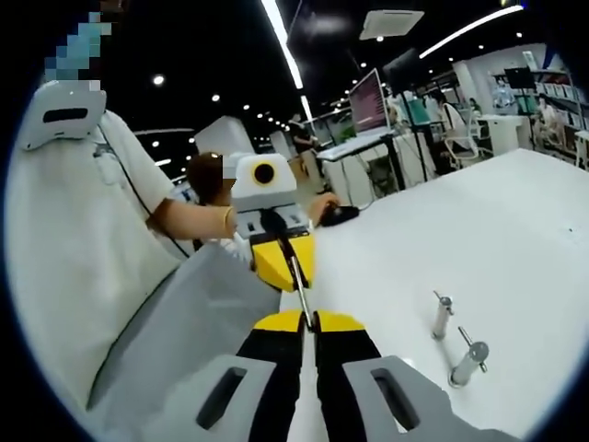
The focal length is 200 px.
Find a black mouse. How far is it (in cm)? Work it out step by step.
Location: (334, 215)
Edges: (321, 215), (357, 215)
Span in pixels = 357 - 321 = 36 px
True span ~ 10.3 cm
Distance = focal length * true span / span in pixels = 200 * 10.3 / 36 = 57.2 cm
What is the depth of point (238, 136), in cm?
366.1
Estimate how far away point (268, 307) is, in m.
0.316
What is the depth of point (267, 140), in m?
4.719
